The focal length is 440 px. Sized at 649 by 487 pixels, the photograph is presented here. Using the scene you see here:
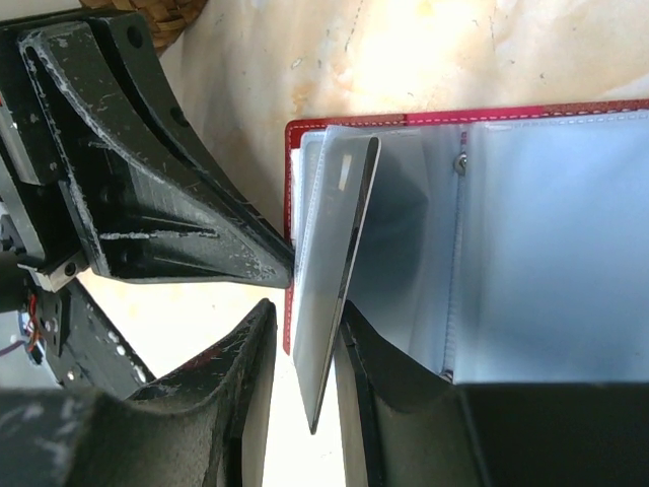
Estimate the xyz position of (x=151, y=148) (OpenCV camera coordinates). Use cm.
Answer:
(-6.4, -3.5, 16.1)

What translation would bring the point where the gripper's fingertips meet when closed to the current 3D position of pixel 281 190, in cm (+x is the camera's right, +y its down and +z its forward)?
(-1.3, -4.5, 4.8)

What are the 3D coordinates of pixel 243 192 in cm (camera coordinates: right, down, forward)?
(-4.0, -2.5, 21.5)

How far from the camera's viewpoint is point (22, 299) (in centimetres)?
43.1

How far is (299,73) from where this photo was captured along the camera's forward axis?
0.600 ft

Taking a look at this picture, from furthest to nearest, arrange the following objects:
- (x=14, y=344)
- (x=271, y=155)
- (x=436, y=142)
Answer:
(x=14, y=344)
(x=271, y=155)
(x=436, y=142)

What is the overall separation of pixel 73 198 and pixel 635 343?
18.8 cm

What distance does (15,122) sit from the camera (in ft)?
0.463

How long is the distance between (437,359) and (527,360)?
2.9cm

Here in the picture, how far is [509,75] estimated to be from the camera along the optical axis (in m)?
0.129

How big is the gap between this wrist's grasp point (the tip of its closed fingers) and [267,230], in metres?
0.044

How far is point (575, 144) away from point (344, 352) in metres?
0.083

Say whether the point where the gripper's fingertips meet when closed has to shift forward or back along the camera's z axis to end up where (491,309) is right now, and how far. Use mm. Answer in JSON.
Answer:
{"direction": "back", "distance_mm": 19}

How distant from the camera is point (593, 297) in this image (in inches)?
4.44

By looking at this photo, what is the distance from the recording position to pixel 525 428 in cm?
3.2

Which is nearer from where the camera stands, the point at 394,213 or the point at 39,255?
the point at 394,213

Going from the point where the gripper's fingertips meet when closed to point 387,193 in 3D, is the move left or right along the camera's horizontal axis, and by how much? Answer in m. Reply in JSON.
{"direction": "right", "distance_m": 0.027}

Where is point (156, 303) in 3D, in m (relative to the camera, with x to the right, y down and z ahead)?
(-0.111, 0.040, 0.287)

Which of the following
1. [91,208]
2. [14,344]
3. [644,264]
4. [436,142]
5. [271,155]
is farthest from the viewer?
[14,344]

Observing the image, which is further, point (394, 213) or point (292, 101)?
point (292, 101)

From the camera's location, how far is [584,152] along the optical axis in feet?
0.382

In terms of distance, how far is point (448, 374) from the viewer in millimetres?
143

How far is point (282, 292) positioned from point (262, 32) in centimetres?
11.8

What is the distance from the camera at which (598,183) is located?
114 millimetres

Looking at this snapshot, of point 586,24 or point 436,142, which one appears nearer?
point 586,24

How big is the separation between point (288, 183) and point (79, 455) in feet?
0.548

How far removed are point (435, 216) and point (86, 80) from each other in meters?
0.125
